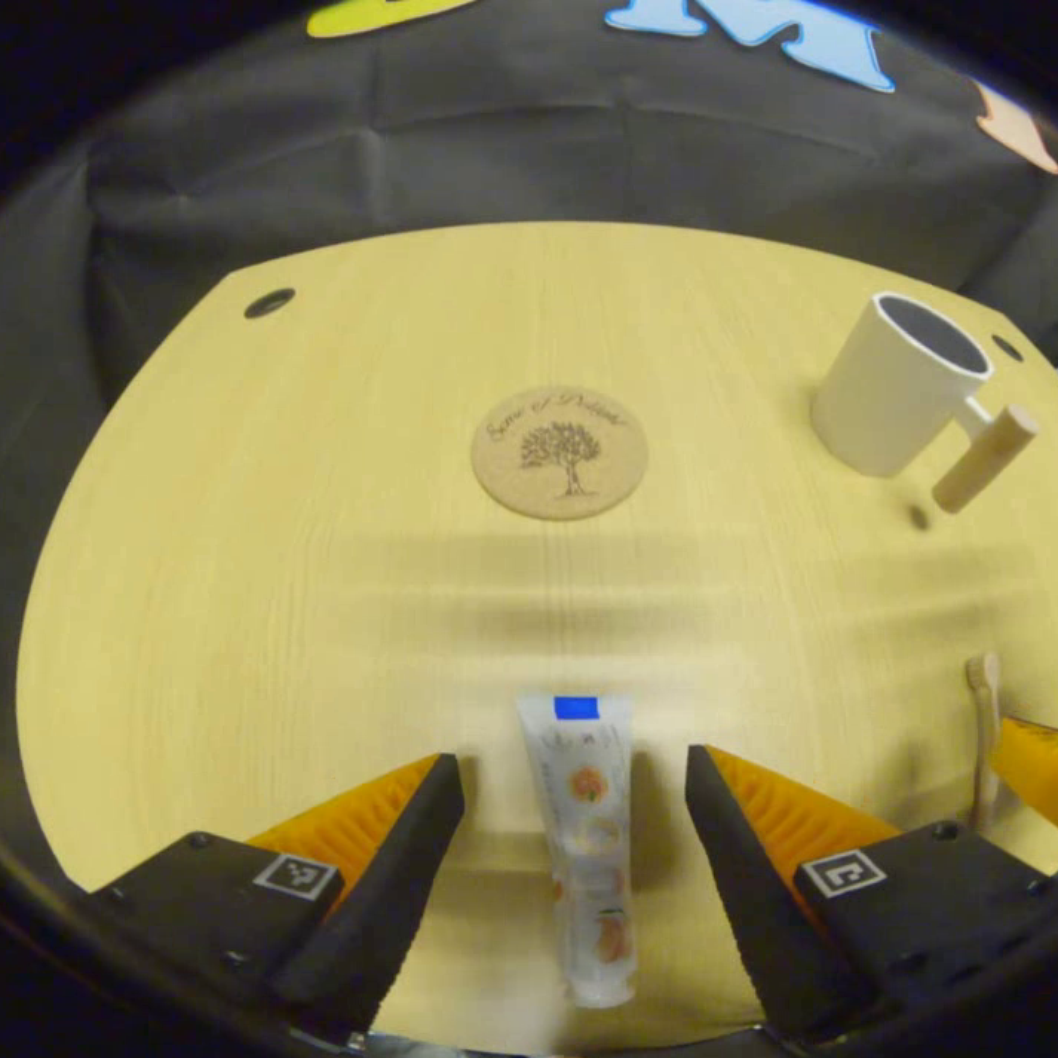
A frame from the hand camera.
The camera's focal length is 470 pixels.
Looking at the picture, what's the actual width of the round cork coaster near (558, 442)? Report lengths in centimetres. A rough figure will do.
9 cm.
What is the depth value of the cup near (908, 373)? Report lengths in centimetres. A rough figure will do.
19 cm.
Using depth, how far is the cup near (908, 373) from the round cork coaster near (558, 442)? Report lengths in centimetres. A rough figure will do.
19 cm.
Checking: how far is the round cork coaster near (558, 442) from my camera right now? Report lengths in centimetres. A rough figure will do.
24 cm.
